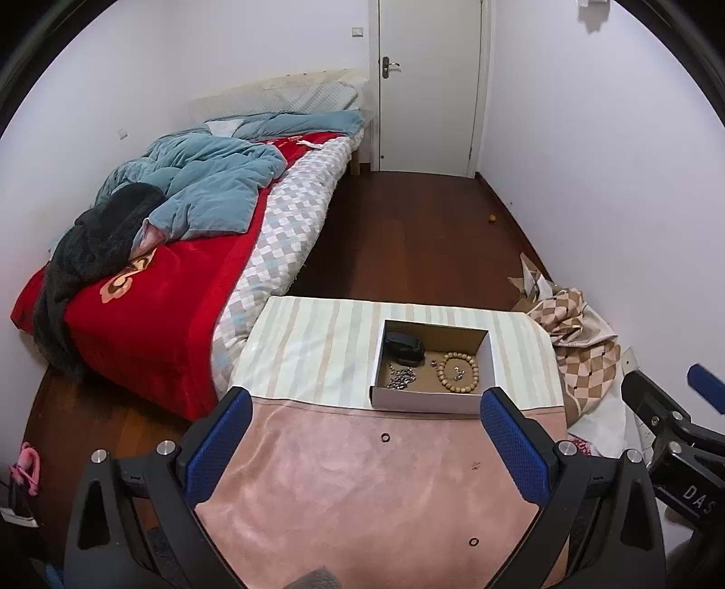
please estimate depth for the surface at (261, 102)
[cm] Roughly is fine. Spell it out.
One hundred sixty-six centimetres.
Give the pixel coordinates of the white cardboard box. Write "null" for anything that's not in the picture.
(426, 401)
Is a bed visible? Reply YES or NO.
YES.
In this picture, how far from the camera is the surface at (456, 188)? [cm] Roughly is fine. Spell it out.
Two hundred two centimetres.
